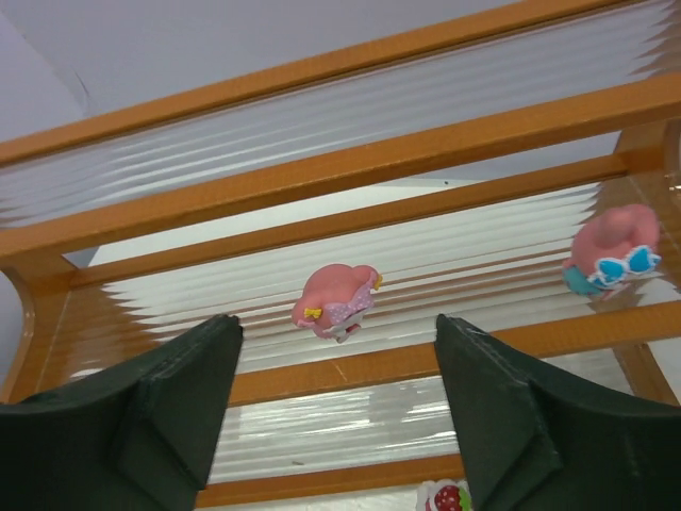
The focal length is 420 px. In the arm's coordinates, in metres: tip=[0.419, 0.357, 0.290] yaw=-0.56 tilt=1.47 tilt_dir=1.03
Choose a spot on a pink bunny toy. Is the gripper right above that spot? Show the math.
Pink bunny toy: at (615, 244)
Where the gripper would land: (410, 446)
Error right in the image ~ 0.135 m
Error up in the image ~ 0.059 m
Image right, in the arm's axes = (cos(yaw), sin(yaw)) = (cos(-0.56), sin(-0.56)) = (0.847, -0.531)
Image up, in the arm's axes = (-sin(yaw), cos(yaw)) = (0.531, 0.847)
Move = error right * image right + error up * image up = 0.135 * (0.847, -0.531) + 0.059 * (0.531, 0.847) = (0.146, -0.022) m
New position = tip + move = (0.419, 0.357) + (0.146, -0.022) = (0.565, 0.335) m
Distance to move = sqrt(0.146**2 + (-0.022)**2) = 0.148 m
Lined up (within 0.02 m)? 0.148 >= 0.02, so no
